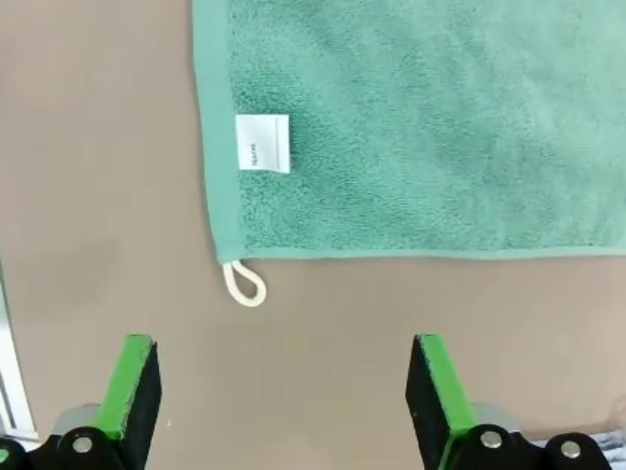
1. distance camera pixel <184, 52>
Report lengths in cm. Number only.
26.7
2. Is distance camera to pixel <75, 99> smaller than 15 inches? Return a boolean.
True
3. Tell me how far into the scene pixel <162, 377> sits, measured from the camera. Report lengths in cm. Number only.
33.5
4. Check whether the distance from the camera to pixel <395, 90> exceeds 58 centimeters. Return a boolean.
False
